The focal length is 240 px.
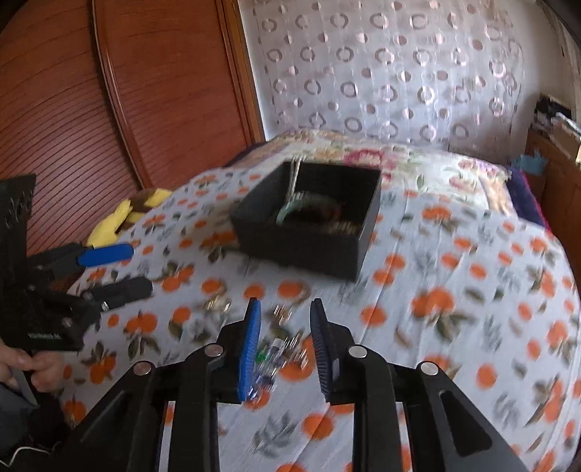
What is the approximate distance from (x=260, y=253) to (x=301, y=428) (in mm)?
168

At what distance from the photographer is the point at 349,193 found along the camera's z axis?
283 millimetres

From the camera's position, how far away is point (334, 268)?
0.670 feet

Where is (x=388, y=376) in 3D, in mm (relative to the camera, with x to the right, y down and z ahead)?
(31, 43, 60)

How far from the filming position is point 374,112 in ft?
5.64

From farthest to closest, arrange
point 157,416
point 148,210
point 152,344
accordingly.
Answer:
point 148,210
point 152,344
point 157,416

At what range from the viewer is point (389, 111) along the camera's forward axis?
1.64 metres

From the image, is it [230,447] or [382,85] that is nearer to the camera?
[230,447]

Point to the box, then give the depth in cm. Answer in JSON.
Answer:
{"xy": [306, 249], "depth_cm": 20.5}

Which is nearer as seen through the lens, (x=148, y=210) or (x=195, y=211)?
(x=195, y=211)

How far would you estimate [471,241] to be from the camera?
0.22 m

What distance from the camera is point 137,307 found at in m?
0.22

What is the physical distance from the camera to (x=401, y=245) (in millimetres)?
234

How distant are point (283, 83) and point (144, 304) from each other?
222.2cm

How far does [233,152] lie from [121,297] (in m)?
1.24

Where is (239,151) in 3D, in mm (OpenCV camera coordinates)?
(-289, -484, 1281)

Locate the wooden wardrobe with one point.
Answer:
(93, 102)

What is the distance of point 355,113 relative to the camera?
5.885 ft

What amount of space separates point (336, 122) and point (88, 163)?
74.75 inches
